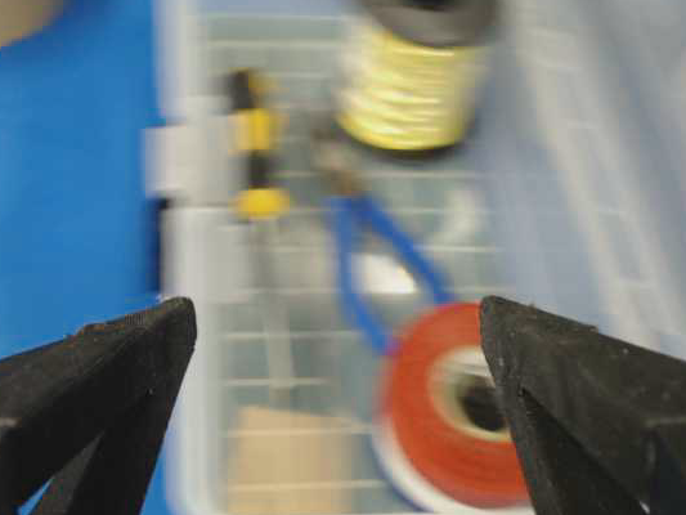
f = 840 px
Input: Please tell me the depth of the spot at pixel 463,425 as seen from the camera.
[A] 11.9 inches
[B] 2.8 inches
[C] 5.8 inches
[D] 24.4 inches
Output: A
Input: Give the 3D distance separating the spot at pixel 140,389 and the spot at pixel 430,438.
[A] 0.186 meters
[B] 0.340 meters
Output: A
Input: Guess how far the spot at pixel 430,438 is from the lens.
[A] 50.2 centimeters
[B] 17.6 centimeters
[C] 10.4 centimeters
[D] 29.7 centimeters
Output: D
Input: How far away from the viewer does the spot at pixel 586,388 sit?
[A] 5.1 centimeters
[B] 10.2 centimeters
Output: B
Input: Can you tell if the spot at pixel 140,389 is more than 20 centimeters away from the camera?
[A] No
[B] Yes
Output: A
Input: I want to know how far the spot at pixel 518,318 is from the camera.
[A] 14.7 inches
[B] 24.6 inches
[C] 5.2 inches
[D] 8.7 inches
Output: C
